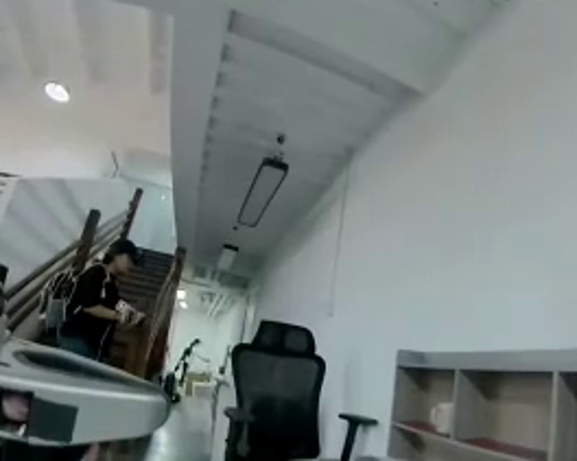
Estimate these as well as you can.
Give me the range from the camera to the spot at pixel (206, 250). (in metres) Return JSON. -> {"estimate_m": 4.82}
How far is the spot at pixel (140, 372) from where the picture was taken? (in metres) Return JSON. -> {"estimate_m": 2.46}
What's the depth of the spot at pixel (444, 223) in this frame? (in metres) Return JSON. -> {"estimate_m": 1.25}
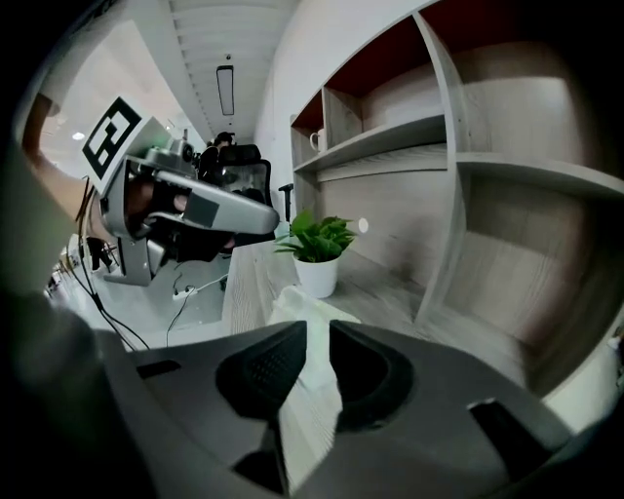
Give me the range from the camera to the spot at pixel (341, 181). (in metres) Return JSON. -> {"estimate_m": 0.53}
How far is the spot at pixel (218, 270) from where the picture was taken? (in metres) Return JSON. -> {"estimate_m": 1.37}
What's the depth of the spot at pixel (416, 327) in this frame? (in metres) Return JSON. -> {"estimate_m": 0.21}
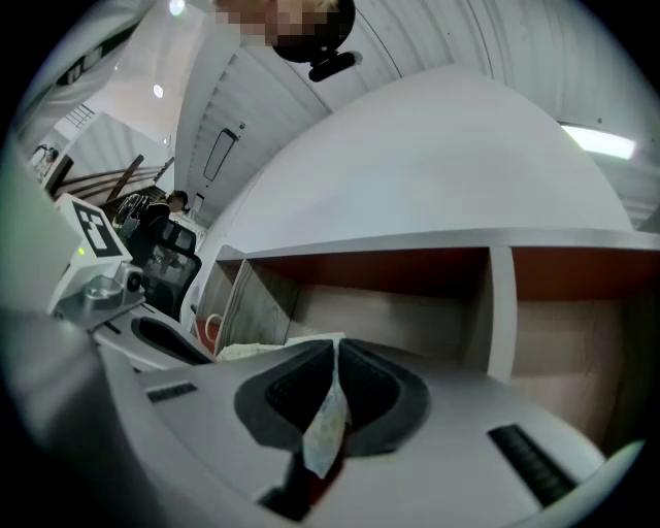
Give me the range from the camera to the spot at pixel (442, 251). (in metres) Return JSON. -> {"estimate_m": 0.08}
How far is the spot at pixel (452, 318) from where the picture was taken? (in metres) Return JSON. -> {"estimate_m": 0.15}
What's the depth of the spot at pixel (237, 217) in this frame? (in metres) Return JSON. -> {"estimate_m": 1.25}
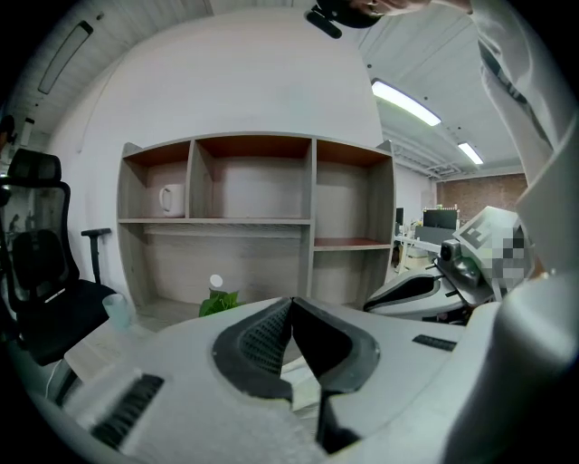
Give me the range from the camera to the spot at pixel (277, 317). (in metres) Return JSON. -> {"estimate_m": 0.09}
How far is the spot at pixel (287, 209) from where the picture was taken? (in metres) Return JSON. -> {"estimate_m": 0.44}
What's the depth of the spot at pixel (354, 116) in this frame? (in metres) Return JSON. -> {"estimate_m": 0.42}
